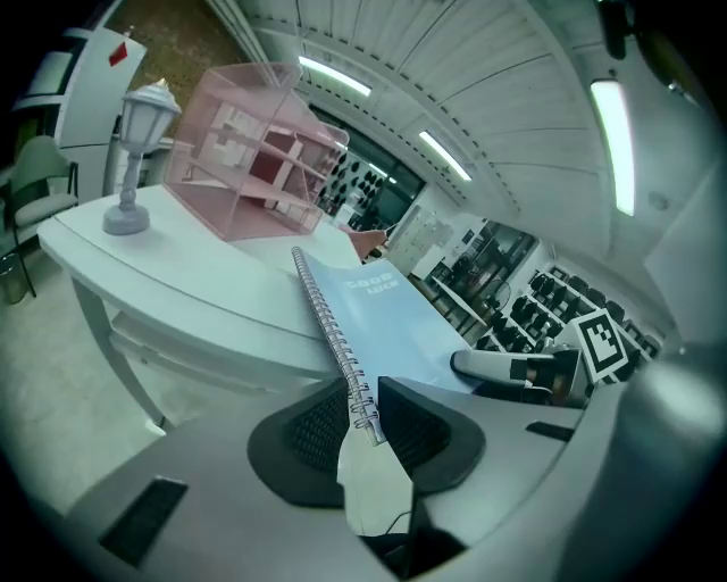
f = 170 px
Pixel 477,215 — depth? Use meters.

4.016 meters

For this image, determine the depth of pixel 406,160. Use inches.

140.2 inches

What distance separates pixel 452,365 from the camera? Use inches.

6.3 inches

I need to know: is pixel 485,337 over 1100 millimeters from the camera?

Yes

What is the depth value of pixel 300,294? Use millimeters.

238 millimeters

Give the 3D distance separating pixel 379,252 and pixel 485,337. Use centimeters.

225.4 centimeters

